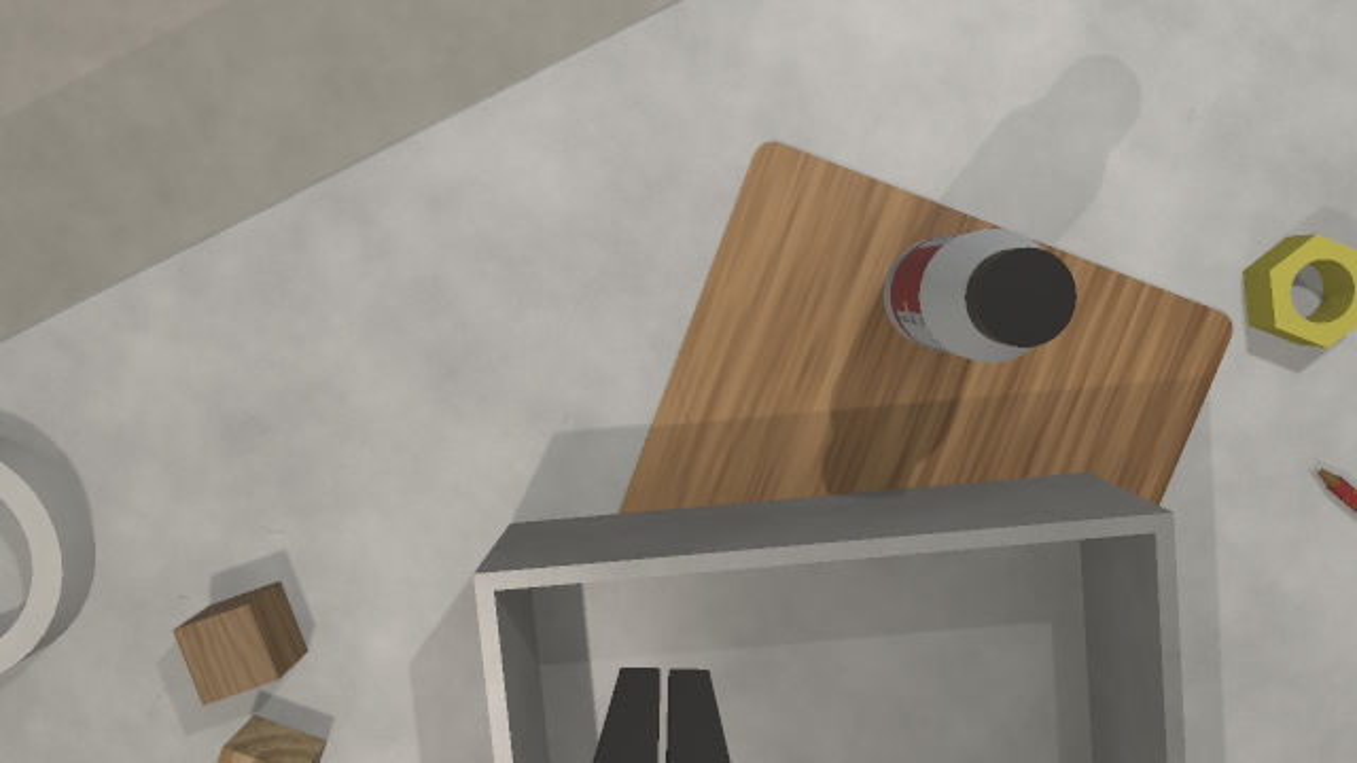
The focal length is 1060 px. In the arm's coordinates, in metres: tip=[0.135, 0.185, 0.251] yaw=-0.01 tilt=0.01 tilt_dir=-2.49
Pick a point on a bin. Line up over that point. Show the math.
Bin: at (853, 628)
Where the gripper would land: (679, 425)
Gap right in the picture: about 0.074 m
Gap up in the picture: about -0.083 m
Picture right, in the arm's axes = (cos(yaw), sin(yaw)) = (cos(-0.01), sin(-0.01)) = (1.000, -0.010)
Picture up, in the arm's axes = (-sin(yaw), cos(yaw)) = (0.010, 1.000)
Move = gap right * picture right + gap up * picture up = 0.074 * (1.000, -0.010) + (-0.083) * (0.010, 1.000) = (0.073, -0.084) m
Target = tip + move = (0.135, 0.185) + (0.073, -0.084) = (0.208, 0.101) m
Distance to move = sqrt(0.073^2 + (-0.084)^2) = 0.111 m
Already lined up (within 0.02 m)? 0.111 >= 0.02, so no
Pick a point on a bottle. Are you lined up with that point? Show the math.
Bottle: at (980, 295)
Where the gripper would land: (679, 425)
Gap right in the picture: about 0.089 m
Gap up in the picture: about 0.057 m
Picture right, in the arm's axes = (cos(yaw), sin(yaw)) = (cos(-0.01), sin(-0.01)) = (1.000, -0.010)
Picture up, in the arm's axes = (-sin(yaw), cos(yaw)) = (0.010, 1.000)
Move = gap right * picture right + gap up * picture up = 0.089 * (1.000, -0.010) + 0.057 * (0.010, 1.000) = (0.090, 0.056) m
Target = tip + move = (0.135, 0.185) + (0.090, 0.056) = (0.225, 0.241) m
Distance to move = sqrt(0.090^2 + 0.056^2) = 0.106 m
Lined up (within 0.02 m)? 0.106 >= 0.02, so no
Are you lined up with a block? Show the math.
Block: at (240, 643)
Where the gripper would land: (679, 425)
Gap right in the picture: about -0.169 m
Gap up in the picture: about -0.087 m
Picture right, in the arm's axes = (cos(yaw), sin(yaw)) = (cos(-0.01), sin(-0.01)) = (1.000, -0.010)
Picture up, in the arm's axes = (-sin(yaw), cos(yaw)) = (0.010, 1.000)
Move = gap right * picture right + gap up * picture up = -0.169 * (1.000, -0.010) + (-0.087) * (0.010, 1.000) = (-0.170, -0.085) m
Target = tip + move = (0.135, 0.185) + (-0.170, -0.085) = (-0.035, 0.100) m
Distance to move = sqrt((-0.170)^2 + (-0.085)^2) = 0.190 m
Lined up (within 0.02 m)? 0.190 >= 0.02, so no
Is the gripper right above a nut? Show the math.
Nut: at (1275, 291)
Where the gripper would land: (679, 425)
Gap right in the picture: about 0.228 m
Gap up in the picture: about 0.060 m
Picture right, in the arm's axes = (cos(yaw), sin(yaw)) = (cos(-0.01), sin(-0.01)) = (1.000, -0.010)
Picture up, in the arm's axes = (-sin(yaw), cos(yaw)) = (0.010, 1.000)
Move = gap right * picture right + gap up * picture up = 0.228 * (1.000, -0.010) + 0.060 * (0.010, 1.000) = (0.229, 0.058) m
Target = tip + move = (0.135, 0.185) + (0.229, 0.058) = (0.364, 0.243) m
Distance to move = sqrt(0.229^2 + 0.058^2) = 0.236 m
Lined up (within 0.02 m)? 0.236 >= 0.02, so no
